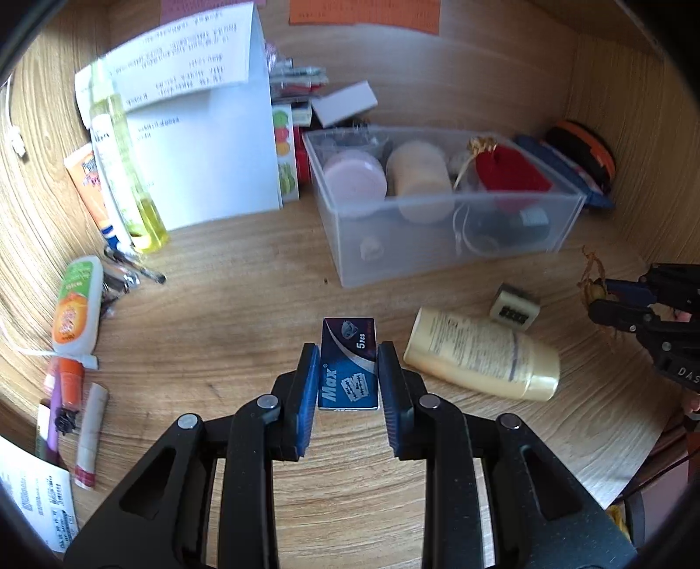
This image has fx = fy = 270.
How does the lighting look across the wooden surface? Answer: It is bright enough to see clearly, with some shadow towards the edges.
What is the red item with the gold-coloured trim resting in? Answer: The clear plastic bin
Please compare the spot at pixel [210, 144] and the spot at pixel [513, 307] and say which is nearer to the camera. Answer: spot at pixel [513, 307]
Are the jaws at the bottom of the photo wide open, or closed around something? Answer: Closed around a small box
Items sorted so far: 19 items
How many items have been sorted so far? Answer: 19 items
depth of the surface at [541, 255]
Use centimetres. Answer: 23.4
